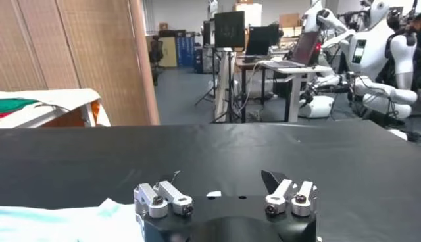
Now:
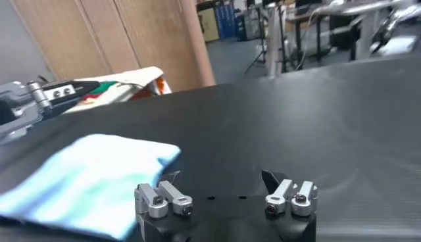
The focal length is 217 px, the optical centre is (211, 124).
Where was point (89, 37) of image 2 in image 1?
[23, 41]
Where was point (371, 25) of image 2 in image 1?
[299, 84]
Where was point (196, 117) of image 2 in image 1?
[103, 163]
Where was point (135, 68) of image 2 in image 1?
[73, 85]
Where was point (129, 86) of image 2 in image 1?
[52, 108]
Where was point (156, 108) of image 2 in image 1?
[65, 144]
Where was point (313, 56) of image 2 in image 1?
[257, 99]
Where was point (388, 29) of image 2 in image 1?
[313, 88]
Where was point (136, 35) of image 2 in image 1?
[80, 51]
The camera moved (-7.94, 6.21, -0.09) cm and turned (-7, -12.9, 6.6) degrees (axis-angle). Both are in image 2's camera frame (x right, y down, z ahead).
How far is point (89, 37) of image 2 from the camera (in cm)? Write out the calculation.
In image 1: (23, 41)
Lens distortion: small
Corrected for the turn = (23, 41) rotated by (7, 12.9, -6.6) degrees = (81, 42)
Parallax in x = 81 - 89 = -8 px, too small to triangulate
Depth by eye ≈ 204.2 cm
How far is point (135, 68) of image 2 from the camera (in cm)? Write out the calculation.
In image 1: (73, 85)
Lens distortion: small
Corrected for the turn = (73, 85) rotated by (7, 12.9, -6.6) degrees = (127, 75)
Parallax in x = 127 - 135 = -8 px, too small to triangulate
Depth by eye ≈ 194.8 cm
